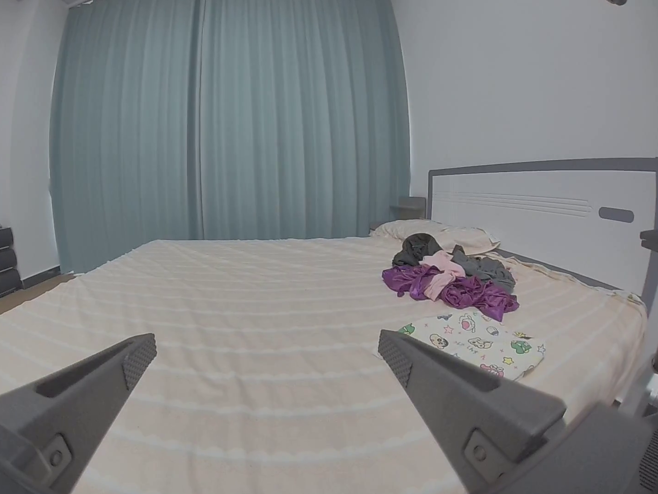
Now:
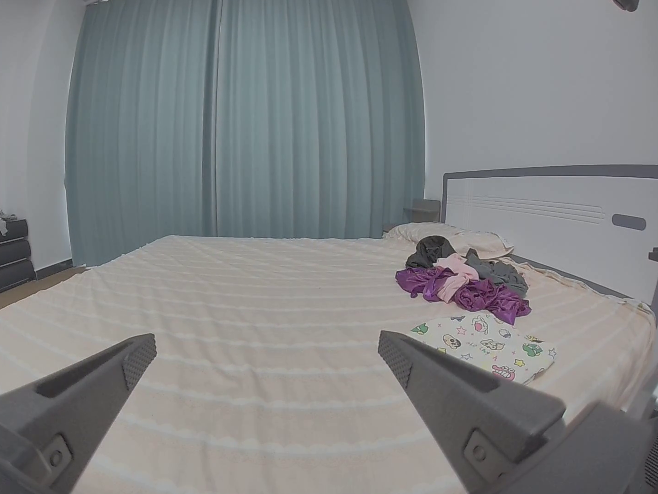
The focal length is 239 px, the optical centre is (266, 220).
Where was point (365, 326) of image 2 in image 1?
[352, 327]
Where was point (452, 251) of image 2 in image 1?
[438, 248]
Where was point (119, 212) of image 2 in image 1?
[105, 218]
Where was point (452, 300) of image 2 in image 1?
[439, 298]
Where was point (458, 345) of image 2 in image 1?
[445, 344]
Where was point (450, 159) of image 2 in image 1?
[436, 155]
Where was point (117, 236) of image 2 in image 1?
[103, 242]
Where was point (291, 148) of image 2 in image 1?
[276, 148]
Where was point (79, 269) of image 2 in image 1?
[66, 277]
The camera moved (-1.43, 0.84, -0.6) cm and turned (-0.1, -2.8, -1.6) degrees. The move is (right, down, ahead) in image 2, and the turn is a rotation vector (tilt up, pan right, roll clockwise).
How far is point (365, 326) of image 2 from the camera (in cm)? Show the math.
Same point in image 1: (352, 327)
Lens distortion: too large to triangulate
Depth ≈ 50.7 cm
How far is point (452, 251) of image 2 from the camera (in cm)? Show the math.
Same point in image 1: (438, 248)
Lens distortion: too large to triangulate
Depth ≈ 78.9 cm
